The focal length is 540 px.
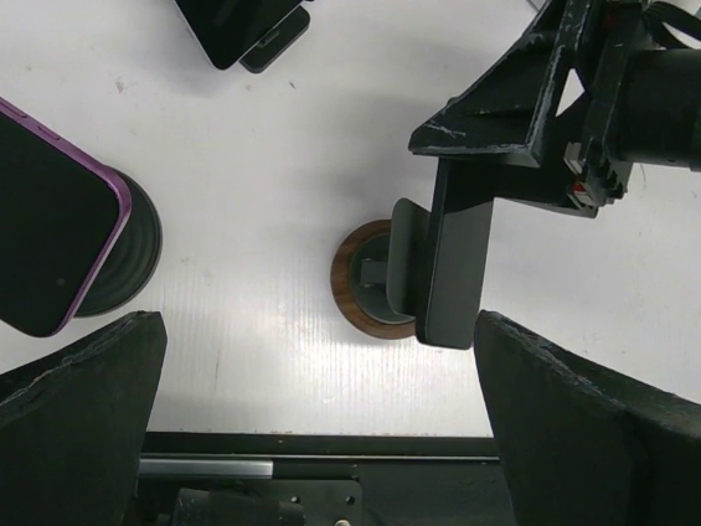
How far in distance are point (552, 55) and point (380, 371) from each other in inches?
9.97

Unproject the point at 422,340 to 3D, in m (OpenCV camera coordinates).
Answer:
(0.039, 0.042, 0.298)

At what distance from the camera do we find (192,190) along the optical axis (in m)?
0.405

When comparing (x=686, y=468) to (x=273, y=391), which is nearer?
(x=686, y=468)

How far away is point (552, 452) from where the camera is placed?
0.328 ft

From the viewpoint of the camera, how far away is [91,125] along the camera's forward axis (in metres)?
0.395

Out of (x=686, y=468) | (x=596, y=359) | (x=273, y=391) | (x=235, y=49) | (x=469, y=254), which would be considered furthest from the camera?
(x=596, y=359)

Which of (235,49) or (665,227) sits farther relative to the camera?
(665,227)

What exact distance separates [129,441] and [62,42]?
0.389m

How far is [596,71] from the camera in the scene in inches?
10.79

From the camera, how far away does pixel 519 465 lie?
0.117 metres

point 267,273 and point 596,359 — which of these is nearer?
point 267,273

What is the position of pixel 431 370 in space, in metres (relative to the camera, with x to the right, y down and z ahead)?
(0.062, 0.084, 0.427)

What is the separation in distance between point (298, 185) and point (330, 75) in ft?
0.325

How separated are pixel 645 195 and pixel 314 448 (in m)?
0.362

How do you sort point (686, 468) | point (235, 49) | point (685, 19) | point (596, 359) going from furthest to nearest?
point (596, 359) → point (235, 49) → point (685, 19) → point (686, 468)

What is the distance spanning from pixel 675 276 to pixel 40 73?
1.810ft

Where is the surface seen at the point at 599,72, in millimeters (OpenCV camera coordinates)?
(122, -94, 268)

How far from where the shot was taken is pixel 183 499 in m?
0.280

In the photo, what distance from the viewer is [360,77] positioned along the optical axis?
0.448 m

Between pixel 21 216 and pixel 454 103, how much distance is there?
0.728 ft

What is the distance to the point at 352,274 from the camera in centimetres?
40.6

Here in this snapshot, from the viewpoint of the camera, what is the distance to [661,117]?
0.849 ft
